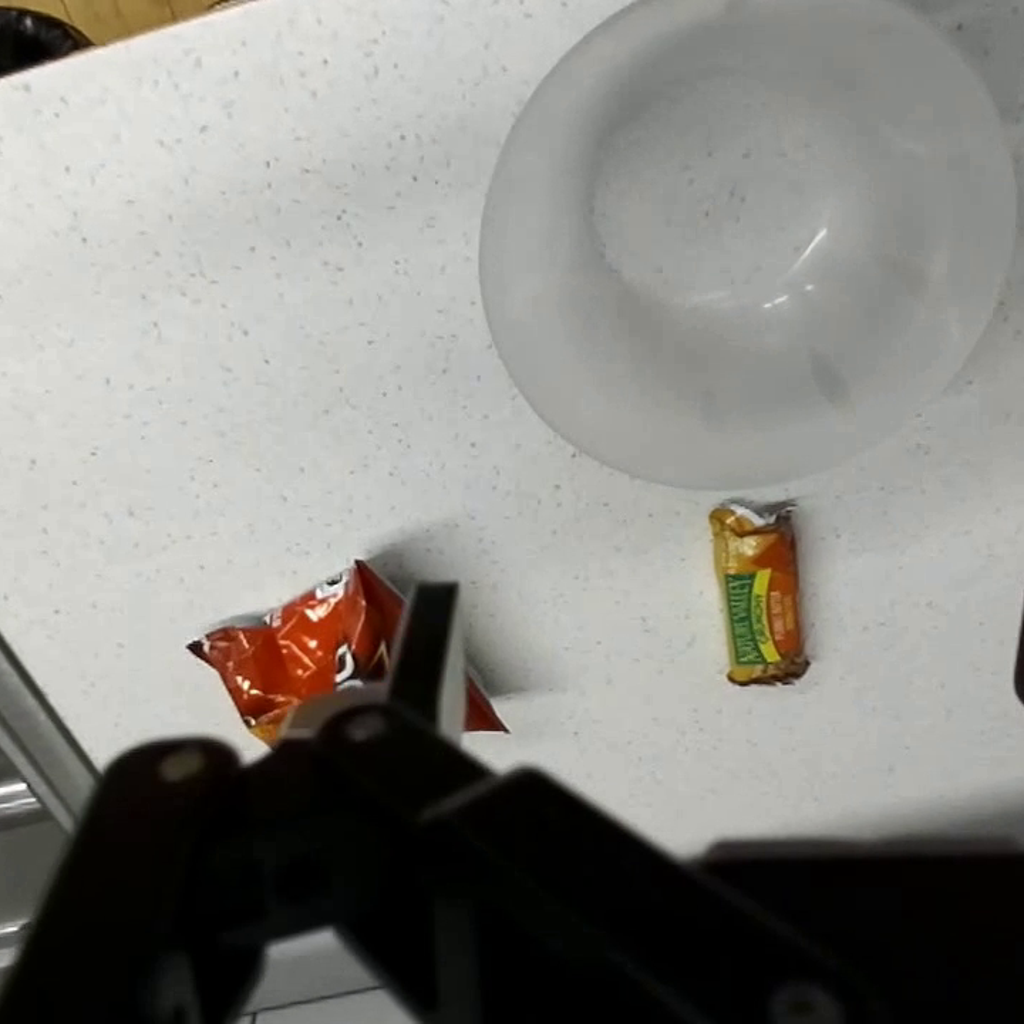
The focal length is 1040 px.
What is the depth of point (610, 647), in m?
0.589
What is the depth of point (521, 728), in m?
0.621
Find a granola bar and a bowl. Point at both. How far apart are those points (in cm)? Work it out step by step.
Granola bar: at (761, 599), depth: about 54.5 cm
Bowl: at (750, 413), depth: about 45.6 cm
Offset in the image plane: about 9.2 cm
Depth offset = 54.5 - 45.6 = 8.9 cm
Straight-line distance = sqrt(offset in the image plane^2 + depth offset^2) = sqrt(9.2^2 + 8.9^2) = 12.8 cm
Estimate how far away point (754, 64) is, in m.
0.408
